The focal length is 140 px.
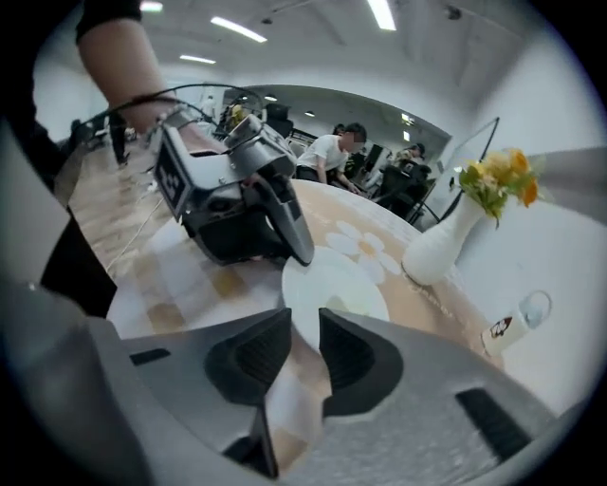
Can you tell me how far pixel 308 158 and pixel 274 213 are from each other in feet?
4.70

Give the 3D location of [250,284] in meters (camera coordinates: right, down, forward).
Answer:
(-0.057, 0.044, 0.140)

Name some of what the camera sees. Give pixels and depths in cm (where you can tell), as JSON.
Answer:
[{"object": "small cup", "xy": [503, 327]}, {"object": "plate", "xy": [332, 286], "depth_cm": 17.4}]

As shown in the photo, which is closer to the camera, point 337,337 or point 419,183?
point 337,337

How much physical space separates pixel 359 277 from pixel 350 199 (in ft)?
1.36

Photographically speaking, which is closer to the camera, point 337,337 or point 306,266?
point 337,337

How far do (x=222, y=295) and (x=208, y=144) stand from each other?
0.475 feet

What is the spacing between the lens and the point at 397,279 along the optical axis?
246mm

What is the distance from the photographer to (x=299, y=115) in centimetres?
362.4

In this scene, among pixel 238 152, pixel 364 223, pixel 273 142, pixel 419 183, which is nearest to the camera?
pixel 238 152

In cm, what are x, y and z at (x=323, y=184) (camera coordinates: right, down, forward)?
(7.6, -23.4, 56.3)

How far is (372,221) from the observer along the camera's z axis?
1.447 feet

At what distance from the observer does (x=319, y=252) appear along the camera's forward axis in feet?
0.67

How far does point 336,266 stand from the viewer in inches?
7.91

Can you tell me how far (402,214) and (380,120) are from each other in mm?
3314

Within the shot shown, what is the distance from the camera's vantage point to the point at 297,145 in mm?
1924

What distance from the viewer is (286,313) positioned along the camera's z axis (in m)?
0.10

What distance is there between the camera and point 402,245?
38.9 centimetres
